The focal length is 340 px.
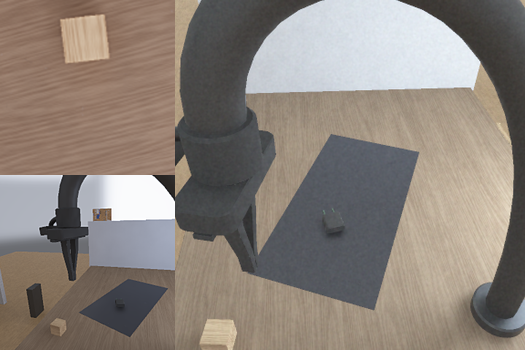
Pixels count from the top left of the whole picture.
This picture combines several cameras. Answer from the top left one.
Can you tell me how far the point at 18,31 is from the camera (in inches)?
13.08

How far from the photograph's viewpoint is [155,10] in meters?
0.32

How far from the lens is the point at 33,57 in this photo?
335mm

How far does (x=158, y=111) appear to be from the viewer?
337 millimetres

